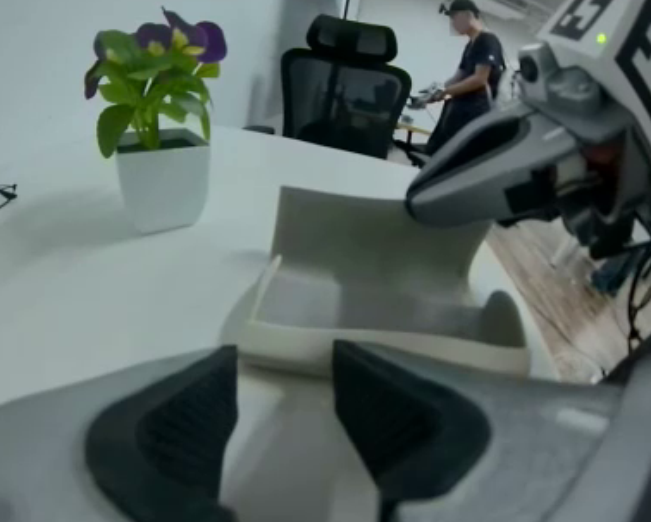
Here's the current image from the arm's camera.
Query: Which is nearest the camera out of the spot at 436,217 and the spot at 307,9?
Result: spot at 436,217
Query: Distance of the spot at 352,102 from the lens, in cm?
Result: 89.1
Query: Under 10 centimeters from the camera, the spot at 138,223? True or false?
Result: false
